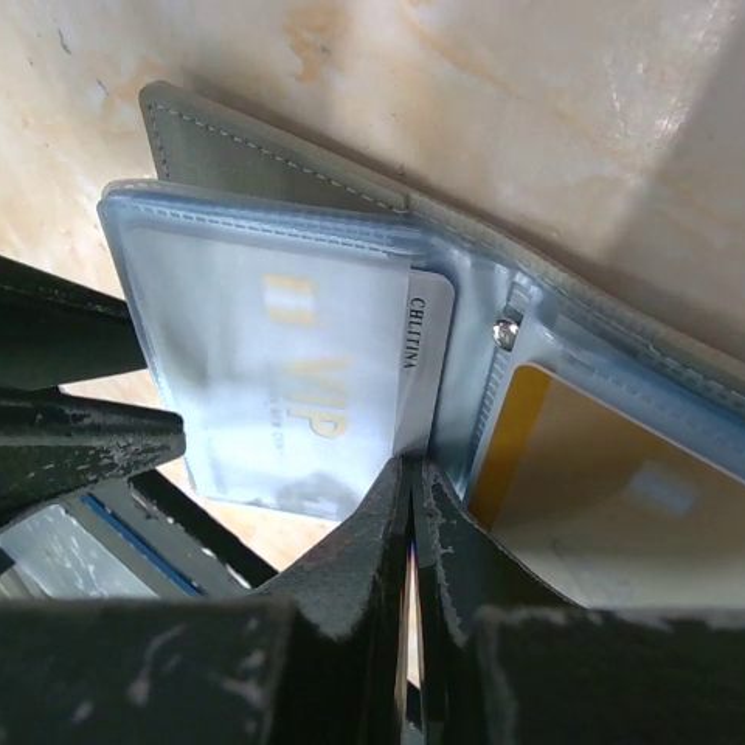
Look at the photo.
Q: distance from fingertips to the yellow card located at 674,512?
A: roughly 62mm
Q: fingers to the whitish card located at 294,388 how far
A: roughly 34mm
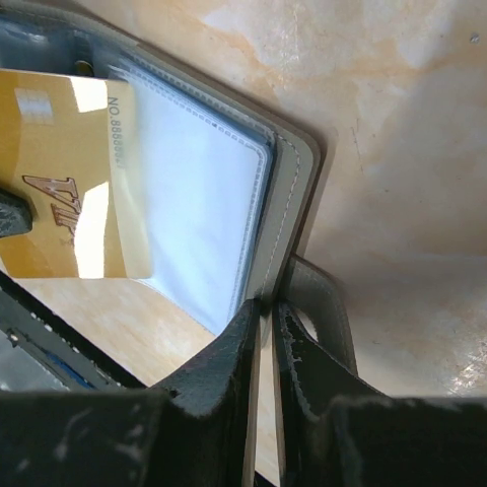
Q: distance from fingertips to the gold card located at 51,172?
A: roughly 81mm
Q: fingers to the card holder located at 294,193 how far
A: roughly 53mm
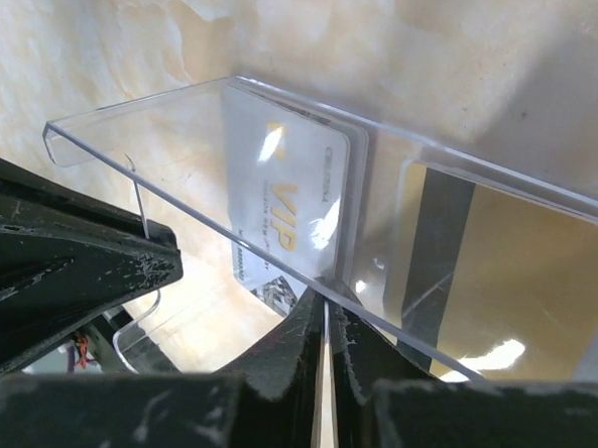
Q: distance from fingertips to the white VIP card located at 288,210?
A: roughly 29mm
